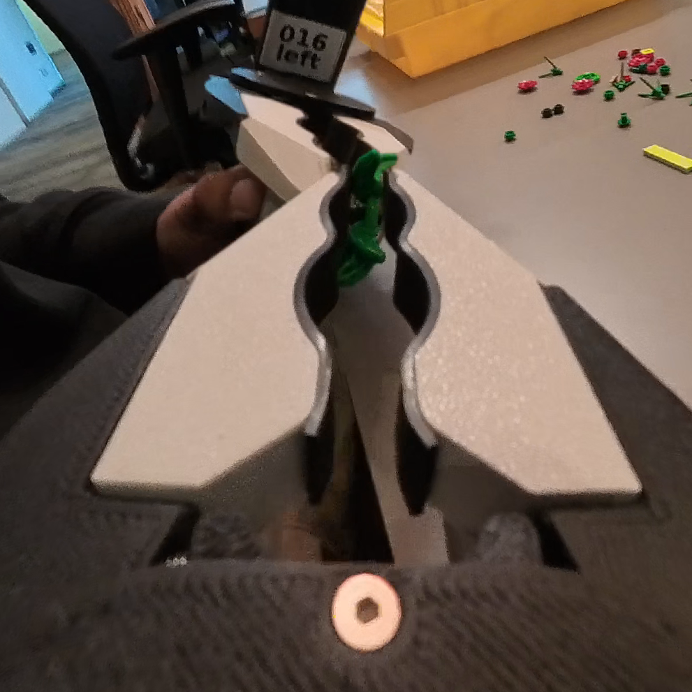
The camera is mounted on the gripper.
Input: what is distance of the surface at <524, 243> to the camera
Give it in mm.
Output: approximately 270 millimetres
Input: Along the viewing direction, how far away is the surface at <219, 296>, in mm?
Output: approximately 93 millimetres
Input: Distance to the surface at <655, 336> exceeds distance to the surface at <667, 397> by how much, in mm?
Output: approximately 130 millimetres
